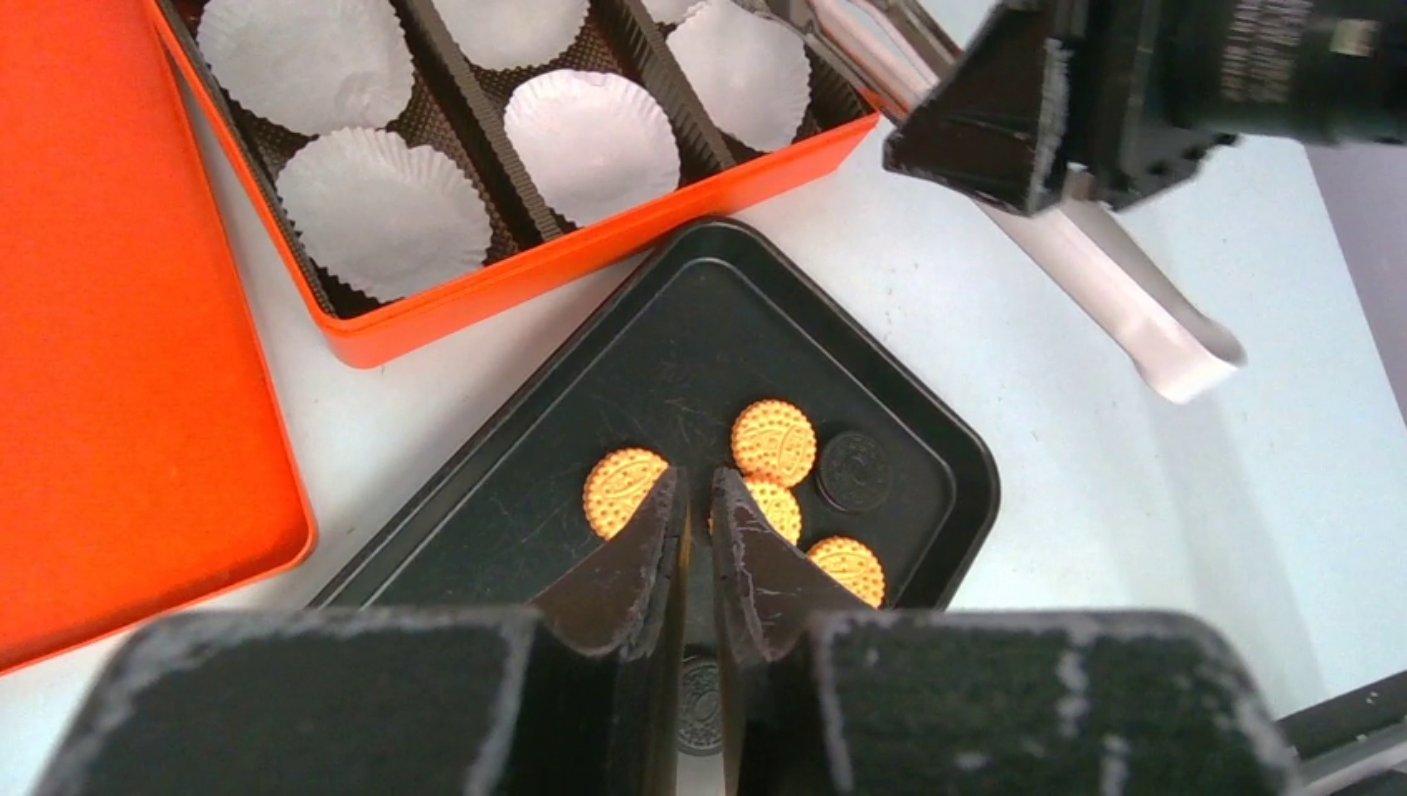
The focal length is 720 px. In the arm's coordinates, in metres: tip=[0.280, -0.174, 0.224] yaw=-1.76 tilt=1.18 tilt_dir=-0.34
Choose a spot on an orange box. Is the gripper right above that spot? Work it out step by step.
Orange box: at (374, 335)
Where the gripper would land: (561, 551)
Offset right in the image ~ -0.089 m
Offset up in the image ~ 0.085 m
Image right, in the arm's axes = (cos(yaw), sin(yaw)) = (cos(-1.76), sin(-1.76)) = (-0.188, -0.982)
Image up, in the arm's axes = (-sin(yaw), cos(yaw)) = (0.982, -0.188)
Move = offset right * image right + offset up * image up = -0.089 * (-0.188, -0.982) + 0.085 * (0.982, -0.188) = (0.100, 0.071) m
Target = tip + move = (0.280, -0.174) + (0.100, 0.071) = (0.380, -0.103) m
Length of the move = sqrt(0.100**2 + 0.071**2) = 0.123 m
Lined up (within 0.02 m)? 0.123 >= 0.02, so no
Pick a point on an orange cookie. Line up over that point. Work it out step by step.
Orange cookie: at (774, 435)
Where the gripper would land: (561, 551)
Offset right in the image ~ 0.108 m
Offset up in the image ~ 0.061 m
Image right, in the arm's axes = (cos(yaw), sin(yaw)) = (cos(-1.76), sin(-1.76)) = (-0.188, -0.982)
Image up, in the arm's axes = (-sin(yaw), cos(yaw)) = (0.982, -0.188)
Move = offset right * image right + offset up * image up = 0.108 * (-0.188, -0.982) + 0.061 * (0.982, -0.188) = (0.040, -0.118) m
Target = tip + move = (0.280, -0.174) + (0.040, -0.118) = (0.320, -0.292) m
Length of the move = sqrt(0.040**2 + (-0.118)**2) = 0.125 m
Lined up already (within 0.02 m)? 0.125 >= 0.02, so no
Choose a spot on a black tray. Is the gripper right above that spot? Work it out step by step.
Black tray: at (715, 335)
Where the gripper would land: (561, 551)
Offset right in the image ~ 0.079 m
Offset up in the image ~ 0.118 m
Image right, in the arm's axes = (cos(yaw), sin(yaw)) = (cos(-1.76), sin(-1.76)) = (-0.188, -0.982)
Image up, in the arm's axes = (-sin(yaw), cos(yaw)) = (0.982, -0.188)
Move = offset right * image right + offset up * image up = 0.079 * (-0.188, -0.982) + 0.118 * (0.982, -0.188) = (0.101, -0.100) m
Target = tip + move = (0.280, -0.174) + (0.101, -0.100) = (0.381, -0.274) m
Length of the move = sqrt(0.101**2 + (-0.100)**2) = 0.142 m
Lined up (within 0.02 m)? 0.142 >= 0.02, so no
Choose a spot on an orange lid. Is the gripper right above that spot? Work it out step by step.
Orange lid: at (153, 506)
Where the gripper would land: (561, 551)
Offset right in the image ~ -0.171 m
Offset up in the image ~ 0.015 m
Image right, in the arm's axes = (cos(yaw), sin(yaw)) = (cos(-1.76), sin(-1.76)) = (-0.188, -0.982)
Image up, in the arm's axes = (-sin(yaw), cos(yaw)) = (0.982, -0.188)
Move = offset right * image right + offset up * image up = -0.171 * (-0.188, -0.982) + 0.015 * (0.982, -0.188) = (0.047, 0.165) m
Target = tip + move = (0.280, -0.174) + (0.047, 0.165) = (0.327, -0.009) m
Length of the move = sqrt(0.047**2 + 0.165**2) = 0.172 m
Lined up (within 0.02 m)? 0.172 >= 0.02, so no
